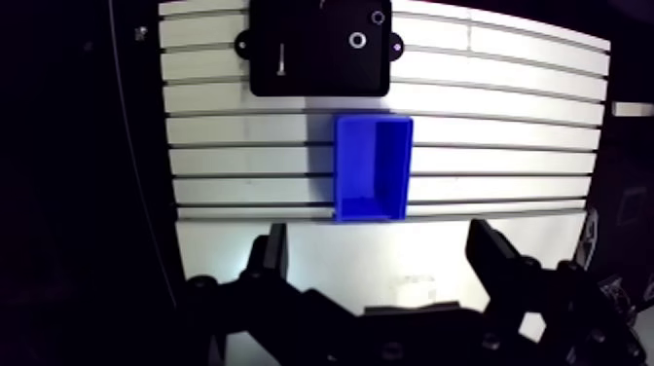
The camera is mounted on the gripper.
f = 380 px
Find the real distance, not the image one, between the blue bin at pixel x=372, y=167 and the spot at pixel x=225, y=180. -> about 23.0 centimetres
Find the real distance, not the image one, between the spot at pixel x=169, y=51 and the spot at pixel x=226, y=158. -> about 18.8 centimetres
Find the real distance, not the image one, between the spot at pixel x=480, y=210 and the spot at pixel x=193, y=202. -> about 49.3 centimetres
